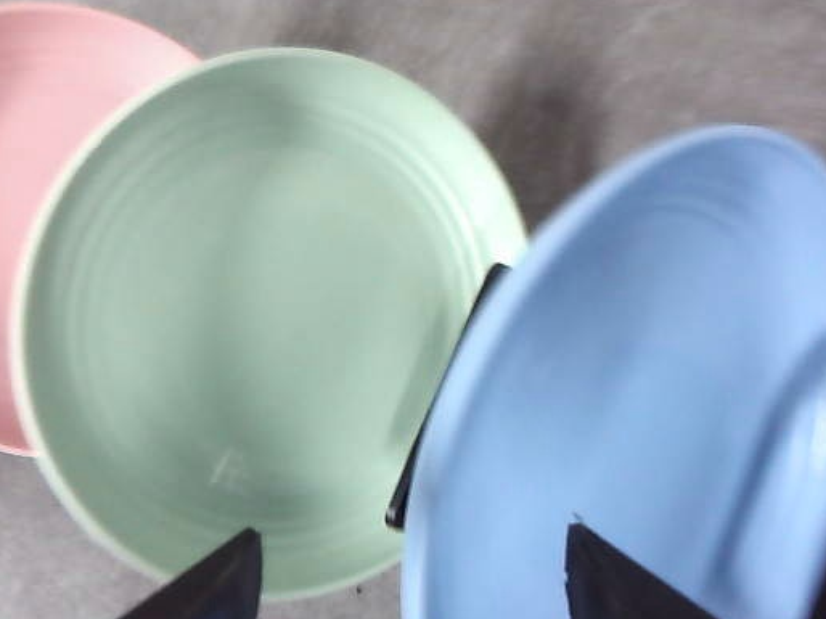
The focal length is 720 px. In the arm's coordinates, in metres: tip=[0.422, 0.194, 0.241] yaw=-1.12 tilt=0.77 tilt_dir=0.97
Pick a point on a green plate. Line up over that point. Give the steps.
Green plate: pixel (262, 251)
Going straight down, the gripper lands at: (524, 563)
Error right in the image: about -0.108 m
Error up in the image: about 0.118 m
Image right, in the arm's axes = (cos(yaw), sin(yaw)) = (cos(-1.12), sin(-1.12)) = (0.436, -0.900)
Image up, in the arm's axes = (-sin(yaw), cos(yaw)) = (0.900, 0.436)
Move = error right * image right + error up * image up = -0.108 * (0.436, -0.900) + 0.118 * (0.900, 0.436) = (0.059, 0.149) m
New position = tip + move = (0.422, 0.194) + (0.059, 0.149) = (0.481, 0.343) m
Length of the move = sqrt(0.059^2 + 0.149^2) = 0.160 m
Lined up before moving (within 0.02 m)? 0.160 >= 0.02, so no
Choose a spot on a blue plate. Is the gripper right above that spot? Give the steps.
Blue plate: pixel (670, 380)
Going straight down, the gripper lands at: (524, 563)
Error right in the image: about 0.035 m
Error up in the image: about 0.055 m
Image right, in the arm's axes = (cos(yaw), sin(yaw)) = (cos(-1.12), sin(-1.12)) = (0.436, -0.900)
Image up, in the arm's axes = (-sin(yaw), cos(yaw)) = (0.900, 0.436)
Move = error right * image right + error up * image up = 0.035 * (0.436, -0.900) + 0.055 * (0.900, 0.436) = (0.065, -0.008) m
New position = tip + move = (0.422, 0.194) + (0.065, -0.008) = (0.487, 0.186) m
Length of the move = sqrt(0.065^2 + (-0.008)^2) = 0.065 m
Lined up (within 0.02 m)? 0.065 >= 0.02, so no
